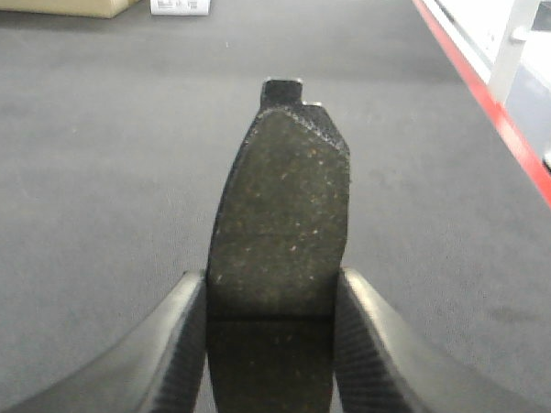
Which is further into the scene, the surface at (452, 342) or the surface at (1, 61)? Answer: surface at (1, 61)
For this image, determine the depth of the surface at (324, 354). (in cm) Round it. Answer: 12
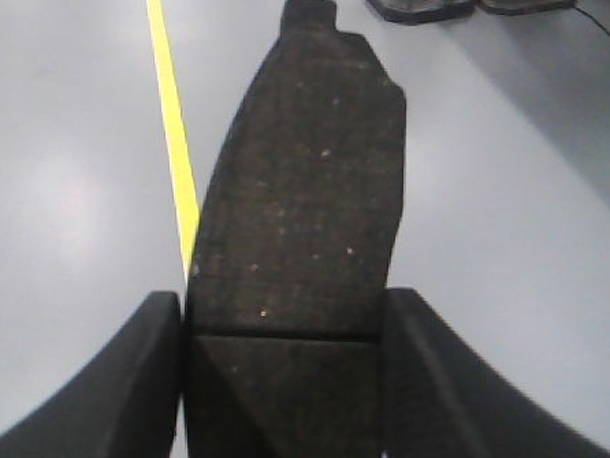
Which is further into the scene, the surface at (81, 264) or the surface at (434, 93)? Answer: surface at (434, 93)
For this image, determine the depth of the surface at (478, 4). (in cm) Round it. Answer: 256
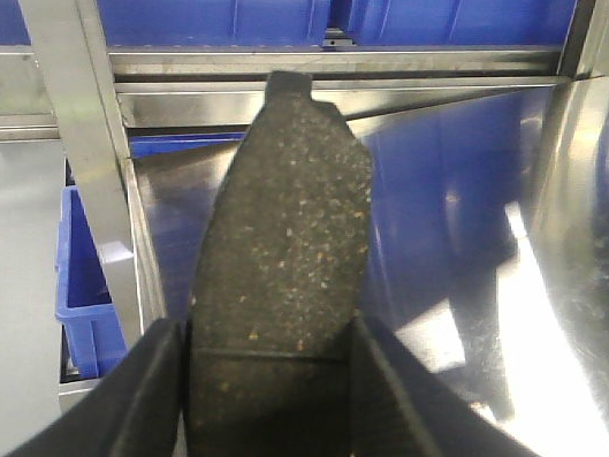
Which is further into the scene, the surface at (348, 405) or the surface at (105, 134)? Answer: surface at (105, 134)
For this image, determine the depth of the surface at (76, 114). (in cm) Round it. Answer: 56
